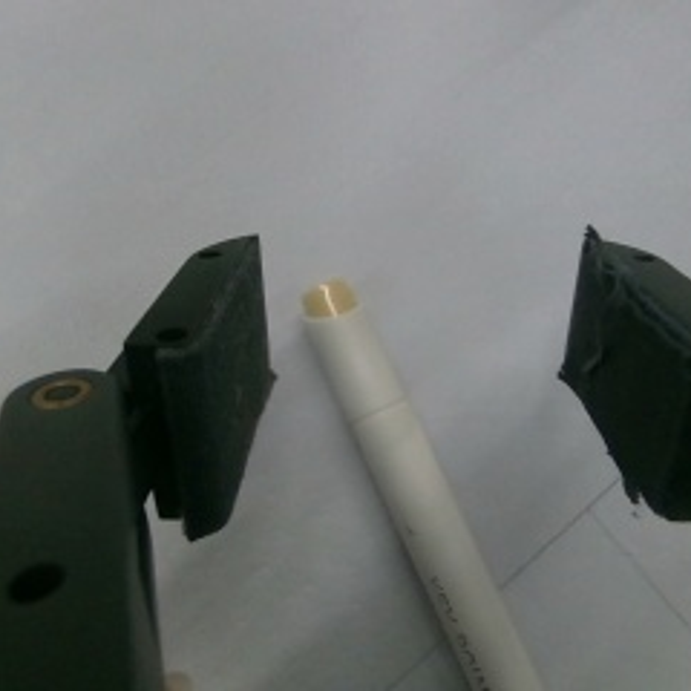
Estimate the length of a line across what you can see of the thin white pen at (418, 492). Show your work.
Real size ≈ 1.3 cm
Edge pixels: (386, 508), (444, 481)
Apparent size = √((444 - 386)² + (508 - 481)²) = 64 px
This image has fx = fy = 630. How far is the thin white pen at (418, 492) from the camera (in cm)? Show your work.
Distance = focal length × real size / apparent size = 630 × 1.3 / 64 = 12.8 cm
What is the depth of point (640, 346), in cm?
9.1
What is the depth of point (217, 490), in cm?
8.6
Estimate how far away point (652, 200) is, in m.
0.141
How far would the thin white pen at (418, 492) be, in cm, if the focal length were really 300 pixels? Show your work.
Distance = focal length × real size / apparent size = 300 × 1.3 / 64 = 6.1 cm
